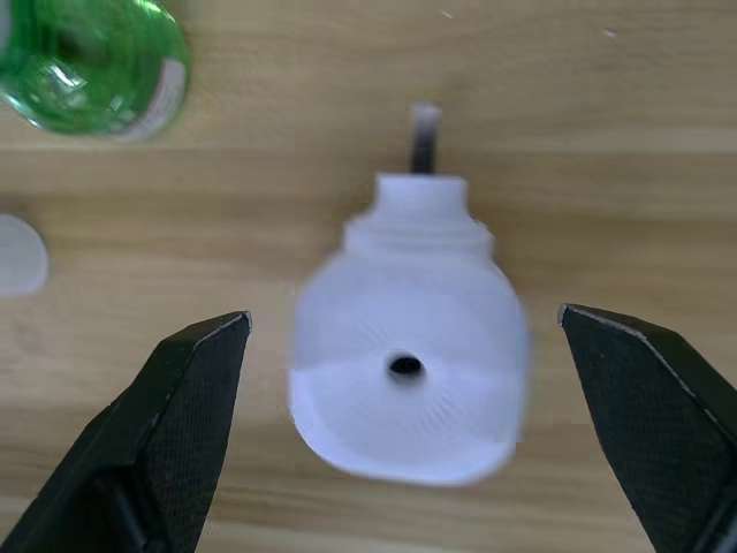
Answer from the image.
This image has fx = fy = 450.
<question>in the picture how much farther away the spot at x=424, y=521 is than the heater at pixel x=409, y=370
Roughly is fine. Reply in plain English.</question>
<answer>Roughly 6 centimetres farther from the camera.</answer>
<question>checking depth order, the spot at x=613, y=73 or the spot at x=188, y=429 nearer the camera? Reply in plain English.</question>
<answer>The spot at x=188, y=429, I think.</answer>
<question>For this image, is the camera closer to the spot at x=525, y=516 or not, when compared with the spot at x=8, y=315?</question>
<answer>yes</answer>
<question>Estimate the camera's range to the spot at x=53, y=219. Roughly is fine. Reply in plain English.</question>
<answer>The depth is 17 centimetres.</answer>
